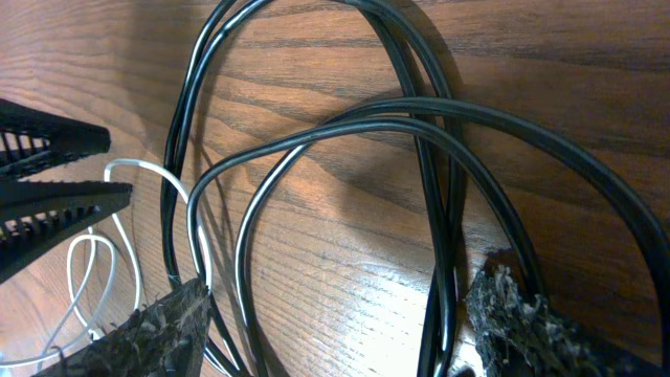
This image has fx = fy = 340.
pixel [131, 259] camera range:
0.243 metres
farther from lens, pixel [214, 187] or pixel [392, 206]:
Pixel [214, 187]
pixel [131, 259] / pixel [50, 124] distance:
0.114 metres
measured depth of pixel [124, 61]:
0.223 metres
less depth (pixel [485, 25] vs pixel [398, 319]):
Pixel [485, 25]
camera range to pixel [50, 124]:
0.164 metres
